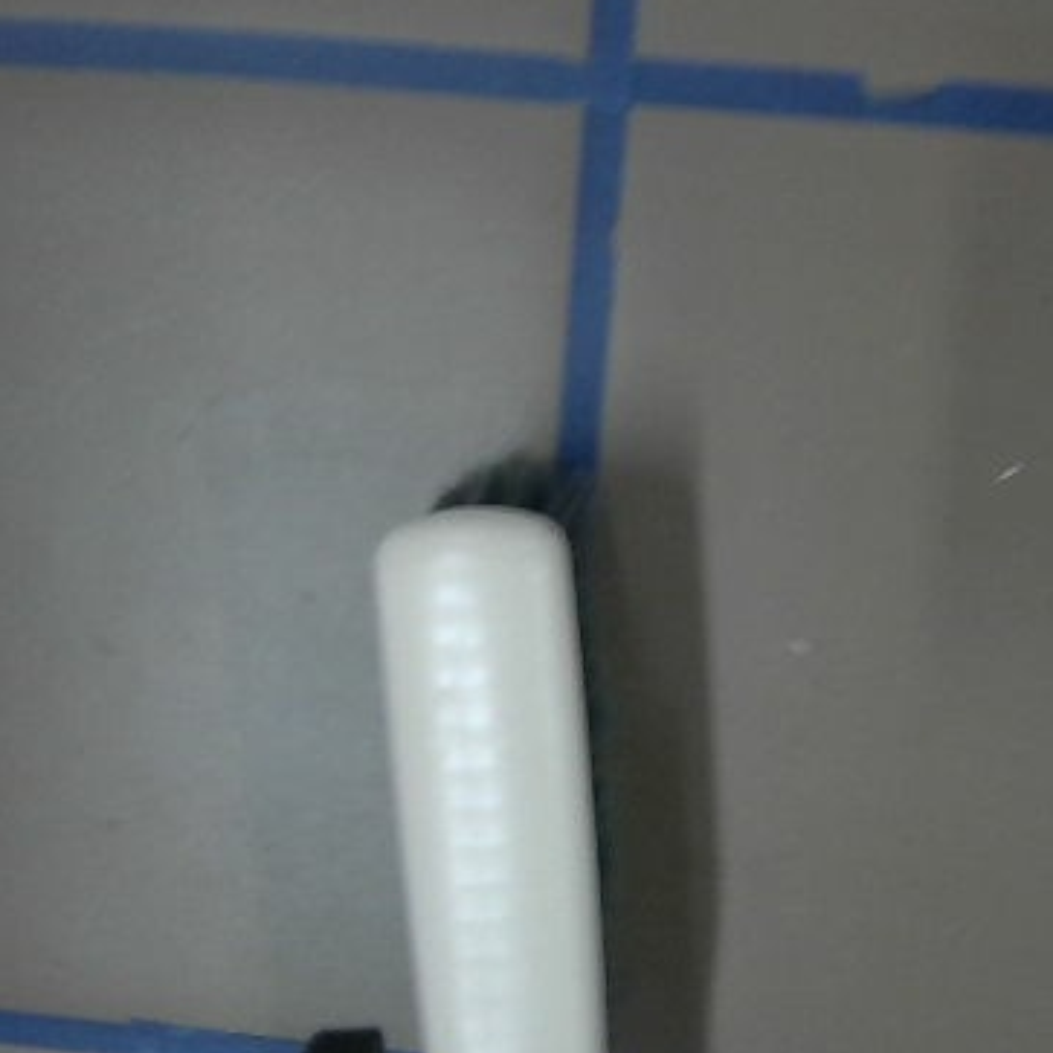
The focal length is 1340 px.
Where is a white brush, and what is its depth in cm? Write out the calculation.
Position in the image: (477, 599)
Opposite edges: (406, 896), (597, 878)
Size in pixels = √((597 - 406)² + (896 - 878)²) = 192 px
Real size ≈ 3.9 cm
Depth = focal length · real size / size in pixels = 1340 · 3.9 / 192 = 27.2 cm
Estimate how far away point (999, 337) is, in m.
0.300
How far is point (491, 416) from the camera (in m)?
0.309
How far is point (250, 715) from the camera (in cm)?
32.5
